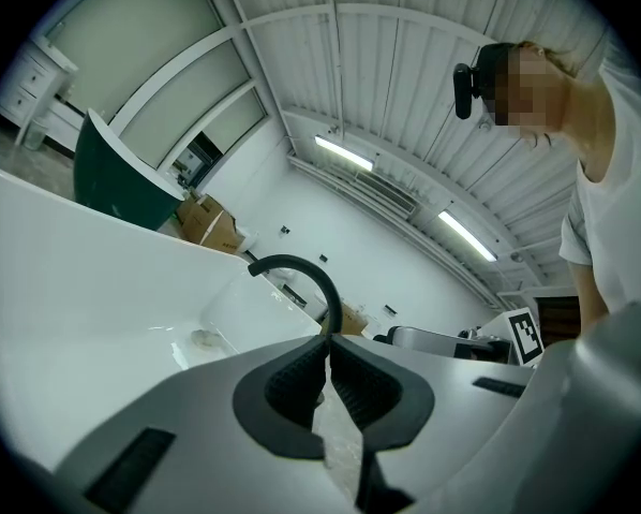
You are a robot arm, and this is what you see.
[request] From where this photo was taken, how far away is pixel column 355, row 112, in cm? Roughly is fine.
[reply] approximately 188 centimeters
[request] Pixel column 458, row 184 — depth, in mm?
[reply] approximately 1717 millimeters
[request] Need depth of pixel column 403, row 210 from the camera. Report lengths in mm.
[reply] approximately 2784 millimeters
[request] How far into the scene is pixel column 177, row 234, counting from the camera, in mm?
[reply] approximately 1808 millimeters
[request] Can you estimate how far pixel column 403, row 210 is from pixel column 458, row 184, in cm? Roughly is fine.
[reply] approximately 113 centimeters
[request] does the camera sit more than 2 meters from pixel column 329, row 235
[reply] yep
